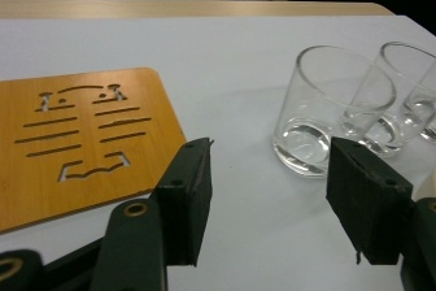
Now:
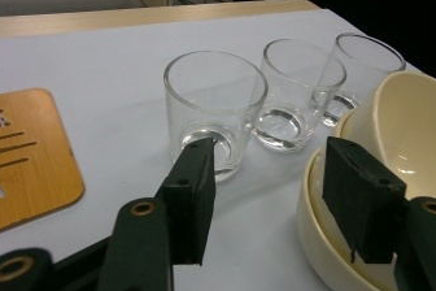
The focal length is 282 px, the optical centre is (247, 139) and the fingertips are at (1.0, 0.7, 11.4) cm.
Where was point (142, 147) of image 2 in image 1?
[243, 134]
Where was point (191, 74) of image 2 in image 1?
[321, 66]
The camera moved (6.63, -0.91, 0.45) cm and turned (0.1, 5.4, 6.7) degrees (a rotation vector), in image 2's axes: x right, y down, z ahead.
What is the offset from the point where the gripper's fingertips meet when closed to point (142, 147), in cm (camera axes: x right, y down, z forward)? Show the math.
In image 1: (243, 134)
Lens distortion: small
Corrected for the turn = (243, 134) rotated by (-0.1, -5.4, -6.7) degrees = (216, 137)
Disparity in x = 216 - 142 = 74 px
Pixels from centre = 216 - 247 = -31 px
Depth = (focal length * move right - pixels from centre * move ahead) / disparity = (282 * 6.63 - (-31) * 0.45) / 74 = (1869.66 - (-13.95)) / 74 = 1883.61 / 74 = 25.5 cm
Right of the camera = (x - centre x) * depth / focal length = (142 - 247) * 25.5 / 282 = -9.5 cm
Down from the camera = (y - centre y) * depth / focal length = (147 - 139) * 25.5 / 282 = 0.7 cm
Offset = (right, down, depth) - fingertips = (-9.5, 0.7, 25.5) - (1.0, 0.7, 11.4) = (-10.5, 0.0, 14.1) cm
Would closing now pinch that exact spot? no
